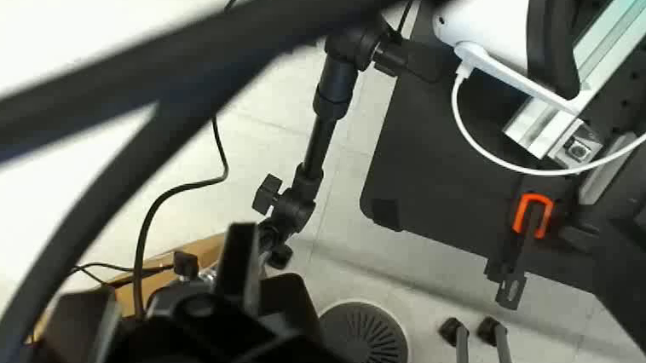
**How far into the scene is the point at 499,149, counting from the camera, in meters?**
0.596 m or so.

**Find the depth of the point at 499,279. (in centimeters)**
Estimated at 60.1 cm.

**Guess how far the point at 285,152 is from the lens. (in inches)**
57.3 in or so.

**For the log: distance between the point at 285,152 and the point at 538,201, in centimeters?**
Roughly 92.8 cm in a straight line.

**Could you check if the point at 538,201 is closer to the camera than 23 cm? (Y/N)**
N.

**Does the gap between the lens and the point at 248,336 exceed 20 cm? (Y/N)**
N.

